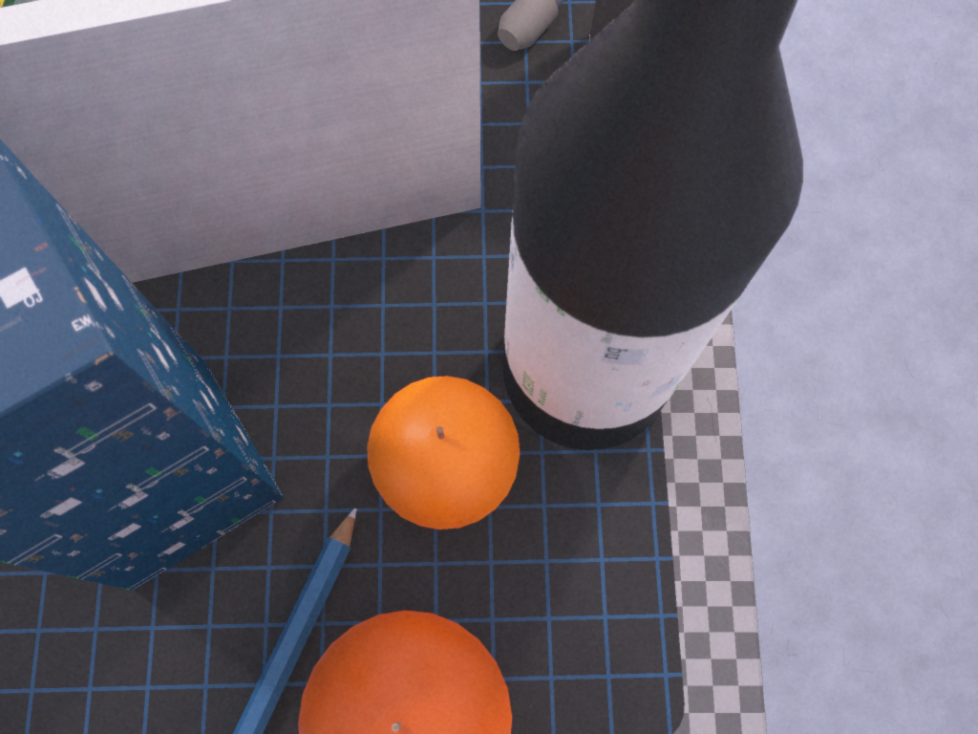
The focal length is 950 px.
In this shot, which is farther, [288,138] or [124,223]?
[124,223]

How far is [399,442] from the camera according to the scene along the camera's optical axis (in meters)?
0.364

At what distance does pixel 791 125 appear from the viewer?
0.227m

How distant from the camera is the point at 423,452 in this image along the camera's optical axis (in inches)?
14.17

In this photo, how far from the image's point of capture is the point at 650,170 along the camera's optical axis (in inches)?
8.42

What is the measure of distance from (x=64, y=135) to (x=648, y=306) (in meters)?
0.212

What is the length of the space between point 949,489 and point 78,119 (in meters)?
1.132

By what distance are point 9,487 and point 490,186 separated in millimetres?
270

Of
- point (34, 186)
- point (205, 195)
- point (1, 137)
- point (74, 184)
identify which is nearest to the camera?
point (34, 186)

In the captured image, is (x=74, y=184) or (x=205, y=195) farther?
(x=205, y=195)

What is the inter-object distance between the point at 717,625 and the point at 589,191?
237mm

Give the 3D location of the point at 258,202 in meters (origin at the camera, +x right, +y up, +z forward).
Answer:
(-0.097, 0.069, 0.399)

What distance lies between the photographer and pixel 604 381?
1.046 ft

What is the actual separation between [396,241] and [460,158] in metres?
0.061

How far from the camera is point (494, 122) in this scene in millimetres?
467

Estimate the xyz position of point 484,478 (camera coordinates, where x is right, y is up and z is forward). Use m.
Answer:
(-0.002, -0.043, 0.364)

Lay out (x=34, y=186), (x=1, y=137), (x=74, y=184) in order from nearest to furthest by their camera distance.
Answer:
(x=34, y=186)
(x=1, y=137)
(x=74, y=184)

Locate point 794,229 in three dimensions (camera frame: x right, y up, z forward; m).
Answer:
(0.410, 0.184, 1.278)

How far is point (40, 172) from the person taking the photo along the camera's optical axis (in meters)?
0.344

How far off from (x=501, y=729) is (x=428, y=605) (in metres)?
0.075

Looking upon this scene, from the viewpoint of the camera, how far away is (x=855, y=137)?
132.1cm

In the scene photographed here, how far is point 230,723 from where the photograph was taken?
383 millimetres
